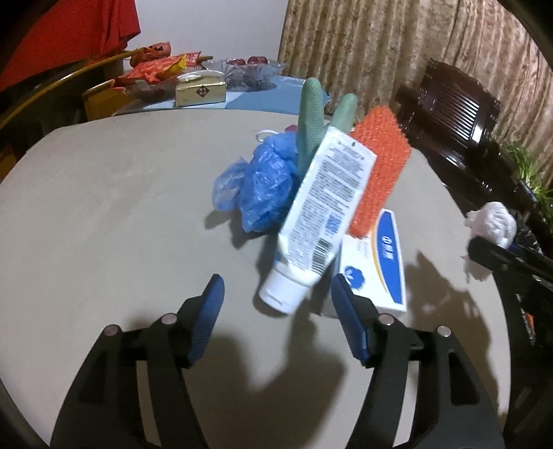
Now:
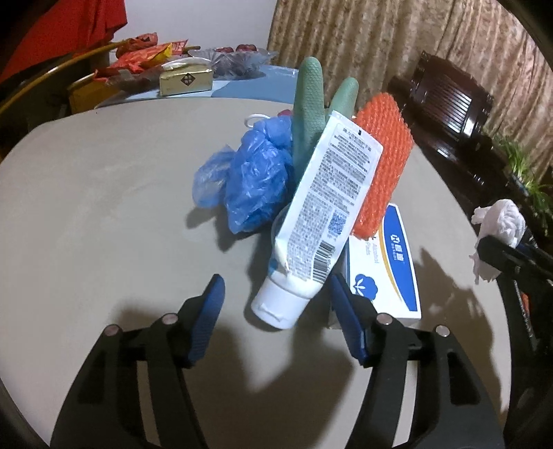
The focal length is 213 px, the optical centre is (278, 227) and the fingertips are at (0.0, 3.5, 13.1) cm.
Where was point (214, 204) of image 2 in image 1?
[230, 207]
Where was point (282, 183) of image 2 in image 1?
[288, 190]
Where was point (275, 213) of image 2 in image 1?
[282, 216]
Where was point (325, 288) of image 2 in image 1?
[323, 281]
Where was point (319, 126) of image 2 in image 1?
[320, 140]
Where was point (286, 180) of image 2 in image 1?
[291, 188]
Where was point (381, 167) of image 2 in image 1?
[375, 174]
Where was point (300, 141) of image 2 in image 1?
[303, 153]
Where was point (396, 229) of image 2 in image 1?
[388, 231]
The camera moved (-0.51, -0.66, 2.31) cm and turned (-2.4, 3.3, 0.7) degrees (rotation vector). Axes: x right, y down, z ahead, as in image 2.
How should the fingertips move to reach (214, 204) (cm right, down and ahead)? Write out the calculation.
Same point in image 1: (230, 207)
Lens distortion: small
With the camera's turn undone = (230, 207) rotated by (2.4, -3.3, -0.7) degrees = (216, 198)
Parallax in y = 198 - 204 = -6 px, too small to triangulate
Depth by eye ≈ 13.6 cm
Right of the camera = (x - centre x) * depth / focal length = (214 - 278) * 13.6 / 213 = -4.1 cm
Down from the camera = (y - centre y) * depth / focal length = (204 - 227) * 13.6 / 213 = -1.5 cm
Offset = (right, down, depth) - fingertips = (-4.1, -1.5, 13.6) - (0.0, 3.5, 13.1) = (-4.1, -5.0, 0.5) cm
Would the fingertips close on that exact spot? no
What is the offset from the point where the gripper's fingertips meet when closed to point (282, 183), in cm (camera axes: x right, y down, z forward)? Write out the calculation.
Same point in image 1: (288, 190)
Lens distortion: small
With the camera's turn undone = (288, 190) rotated by (2.4, -3.3, -0.7) degrees = (275, 181)
Parallax in x = 275 - 282 = -7 px, too small to triangulate
Depth by eye ≈ 13.6 cm
Right of the camera = (x - centre x) * depth / focal length = (282 - 278) * 13.6 / 213 = 0.3 cm
Down from the camera = (y - centre y) * depth / focal length = (183 - 227) * 13.6 / 213 = -2.8 cm
Offset = (right, down, depth) - fingertips = (0.3, -2.8, 13.6) - (0.0, 3.5, 13.1) = (0.3, -6.3, 0.5) cm
Would the fingertips close on that exact spot? no
